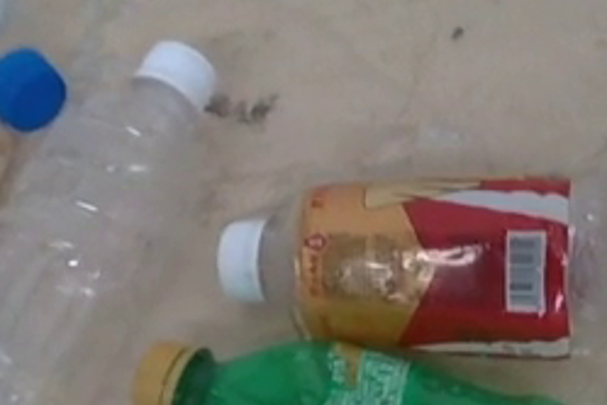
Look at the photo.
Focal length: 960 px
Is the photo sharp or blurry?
It is rather blurry, with little fine detail.
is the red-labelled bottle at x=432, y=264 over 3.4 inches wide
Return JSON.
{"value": false}
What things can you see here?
Plastic bottles with caps, dark marks
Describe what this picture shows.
Several plastic bottles with coloured caps lie on a beige surface that has a few dark marks.
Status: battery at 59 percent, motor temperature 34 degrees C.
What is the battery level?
The battery is at 59 percent.
